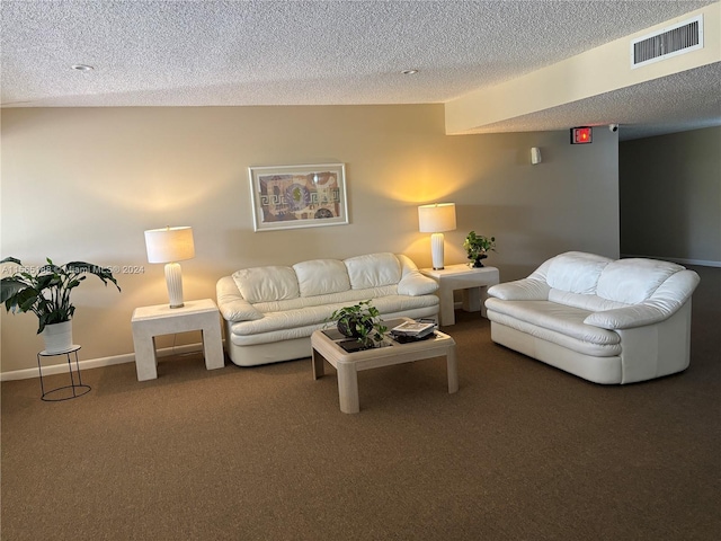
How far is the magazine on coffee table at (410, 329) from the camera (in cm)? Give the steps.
Opposite edges: (392, 328), (434, 331)
Real size ~ 30.5 cm
Size in the image = sqrt((434 - 392)**2 + (331 - 328)**2) = 42 px
Focal length ~ 570 px
Depth = focal length * real size / size in the image = 570 * 30.5 / 42 = 413.9 cm
